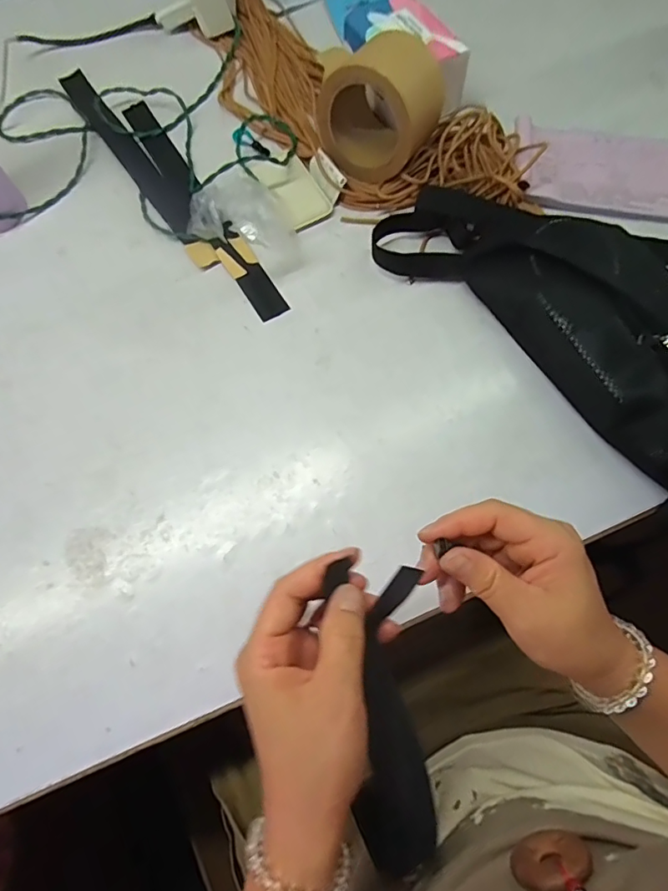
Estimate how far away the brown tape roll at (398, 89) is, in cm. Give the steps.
Edges: (379, 33), (379, 184)
Actual span: about 14.9 cm
Apparent span = 184 - 33 = 151 px
Focal length: about 480 px
Depth = focal length * actual span / apparent span = 480 * 14.9 / 151 = 47.4 cm
